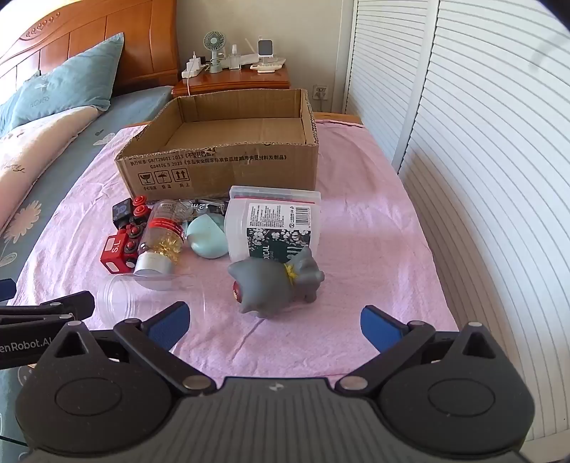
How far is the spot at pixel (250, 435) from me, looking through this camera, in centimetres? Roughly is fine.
I'd estimate 4 centimetres.

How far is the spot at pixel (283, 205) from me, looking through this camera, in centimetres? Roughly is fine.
I'd estimate 24 centimetres.

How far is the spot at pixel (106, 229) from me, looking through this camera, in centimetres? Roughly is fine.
I'd estimate 31 centimetres.

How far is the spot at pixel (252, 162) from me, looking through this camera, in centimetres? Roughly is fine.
I'd estimate 29 centimetres.

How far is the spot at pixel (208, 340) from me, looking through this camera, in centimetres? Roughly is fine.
I'd estimate 22 centimetres.

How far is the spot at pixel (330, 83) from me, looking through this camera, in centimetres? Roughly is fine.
I'd estimate 124 centimetres.

